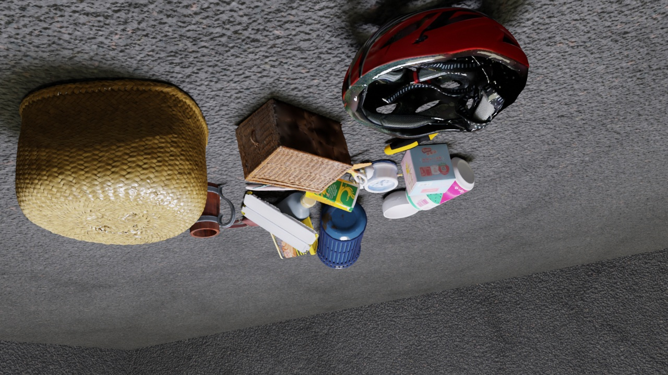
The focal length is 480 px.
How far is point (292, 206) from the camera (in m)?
1.19
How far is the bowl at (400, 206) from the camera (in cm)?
133.8
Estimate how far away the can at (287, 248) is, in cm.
134.5
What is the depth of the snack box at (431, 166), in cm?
110.6
